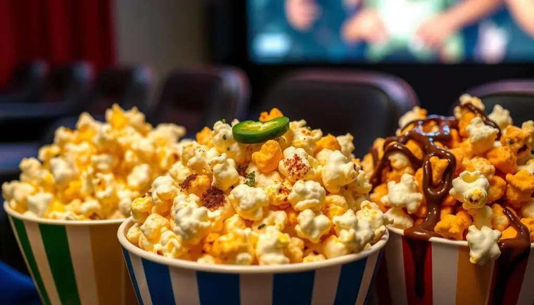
### What's the distance from my viewpoint to the theater seat at (x=344, y=102)?
305cm

